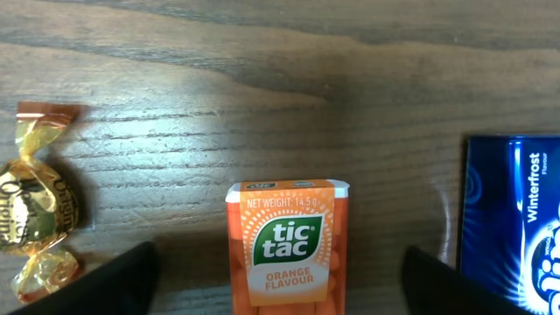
Before approaching the gold-wrapped candy located at (36, 210), the arm must first move 2.7 in left and 1.0 in up.
Measured left/right from the fingertips, the blue pack located at (516, 218) sits 3.0 in right.
